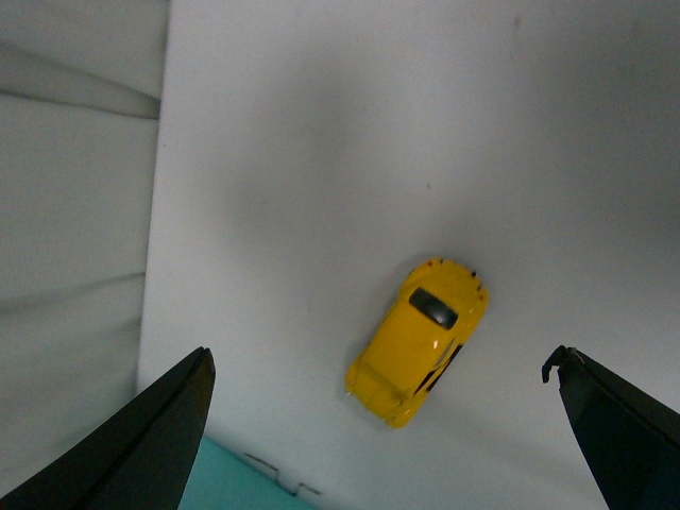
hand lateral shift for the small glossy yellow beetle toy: 3.1 cm to the right.
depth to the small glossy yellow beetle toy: 21.6 cm.
